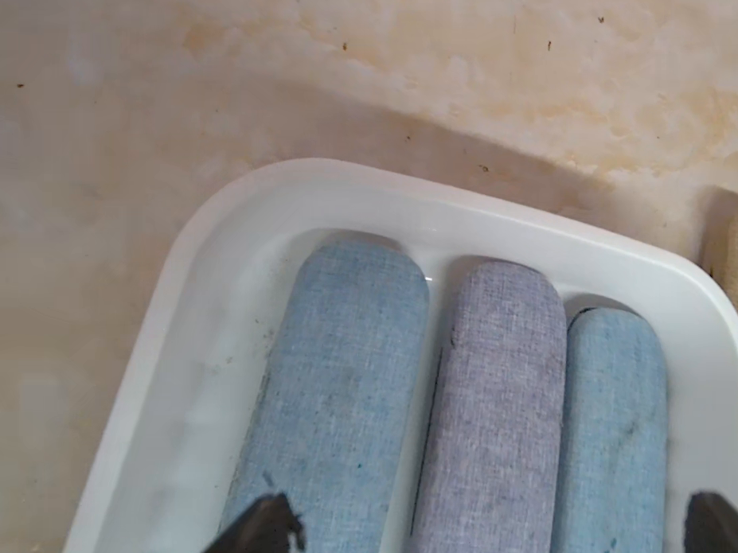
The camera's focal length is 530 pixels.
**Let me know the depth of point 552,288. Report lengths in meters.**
0.257

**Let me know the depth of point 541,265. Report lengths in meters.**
0.248

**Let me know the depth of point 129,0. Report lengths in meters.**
0.286

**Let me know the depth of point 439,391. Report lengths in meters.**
0.242

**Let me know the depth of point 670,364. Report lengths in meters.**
0.260

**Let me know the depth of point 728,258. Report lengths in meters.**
0.277

